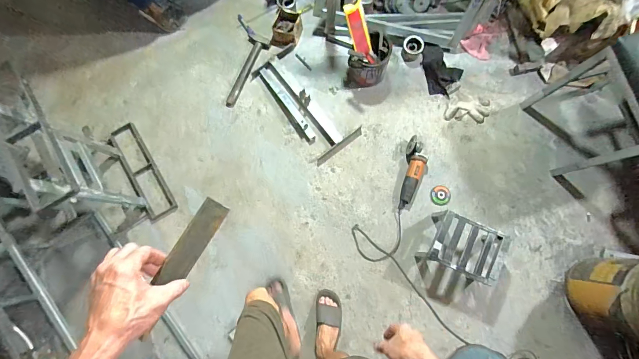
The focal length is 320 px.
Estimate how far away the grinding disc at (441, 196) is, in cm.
139.1
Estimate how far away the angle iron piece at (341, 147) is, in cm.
144.5
